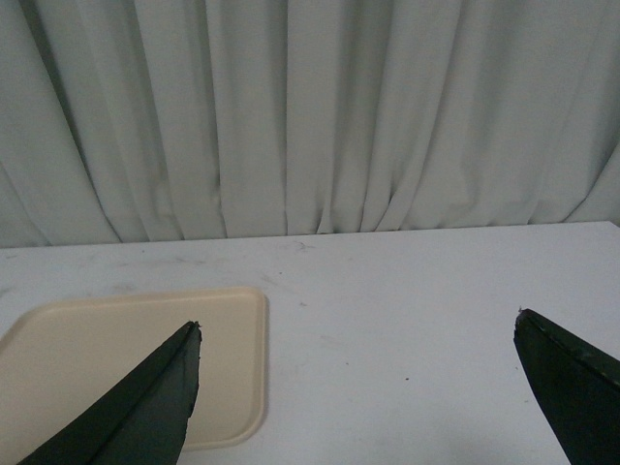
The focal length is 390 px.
true distance the surface at (277, 97) to the surface at (82, 161) (m)	0.306
depth of the surface at (277, 97) (m)	0.504
range offset the surface at (295, 173) behind the surface at (294, 406) (m)	0.188
depth at the surface at (197, 305) (m)	0.500
depth reading for the surface at (71, 354) (m)	0.435
the surface at (82, 161) compared to the surface at (409, 428), nearer	surface at (409, 428)
